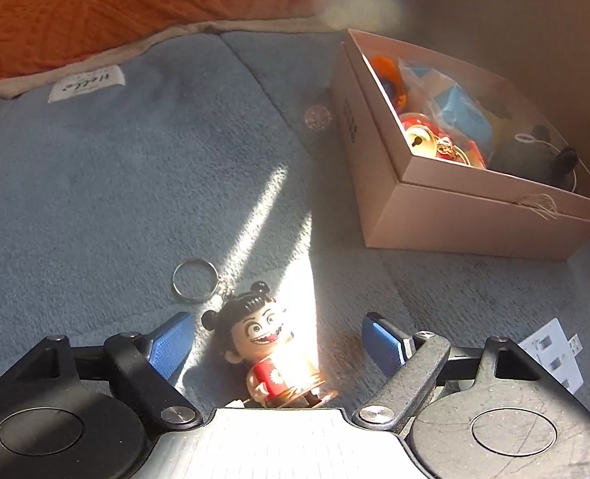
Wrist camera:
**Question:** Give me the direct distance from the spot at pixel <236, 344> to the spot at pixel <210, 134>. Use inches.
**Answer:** approximately 6.9 inches

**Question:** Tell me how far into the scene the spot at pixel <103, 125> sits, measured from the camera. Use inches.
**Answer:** approximately 9.5 inches

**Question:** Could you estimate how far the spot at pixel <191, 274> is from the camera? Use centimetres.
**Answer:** approximately 17.0 centimetres

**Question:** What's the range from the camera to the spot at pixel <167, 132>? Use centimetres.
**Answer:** approximately 24.6 centimetres

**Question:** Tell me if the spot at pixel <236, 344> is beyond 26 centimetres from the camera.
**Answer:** no

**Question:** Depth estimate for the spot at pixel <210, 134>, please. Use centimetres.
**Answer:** approximately 24.9 centimetres

